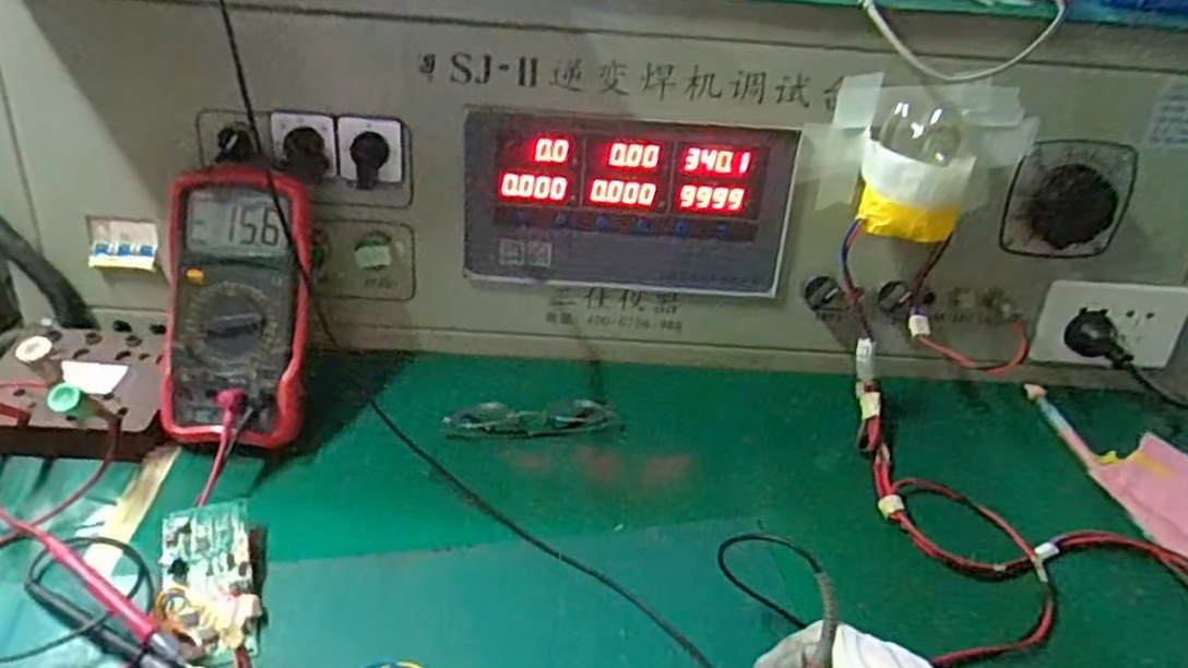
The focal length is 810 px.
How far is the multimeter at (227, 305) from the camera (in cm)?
57.0
